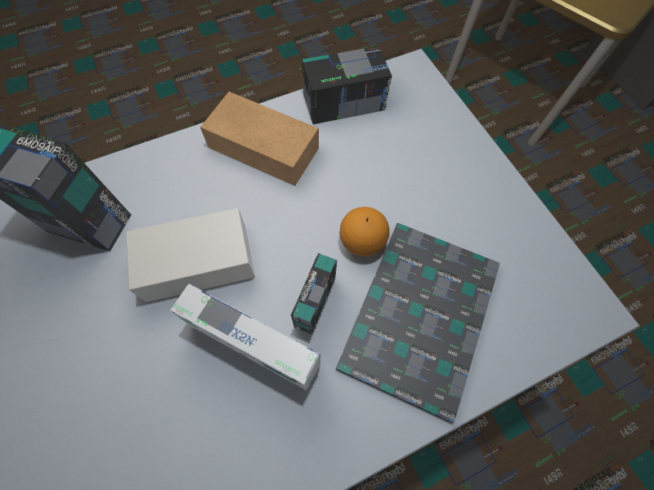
Operator: how far away is the book at pixel x=421, y=322 from the box at pixel x=346, y=84
(Unit: inches)
Robot: About 14.6 in.
Operator: How far is the box at pixel x=346, y=84 from where the picture was taken, in inches?
Robot: About 24.0 in.
Operator: Of the spot at pixel x=534, y=474 and the book at pixel x=421, y=322, which one is farther from the camera?
Robot: The spot at pixel x=534, y=474.
Operator: Now find how far the spot at pixel x=57, y=229 is from the spot at pixel x=260, y=90. (Unit: inches)
Robot: About 44.1 in.
Operator: how far apart the spot at pixel x=230, y=128 and the spot at pixel x=134, y=443
(Unit: inches)
Robot: About 17.4 in.
Operator: Identify the one closer to the camera: the spot at pixel x=38, y=250 or the spot at pixel x=260, y=90.
Robot: The spot at pixel x=38, y=250.
Operator: the depth at the spot at pixel x=230, y=128, in inches?
Robot: About 23.7 in.
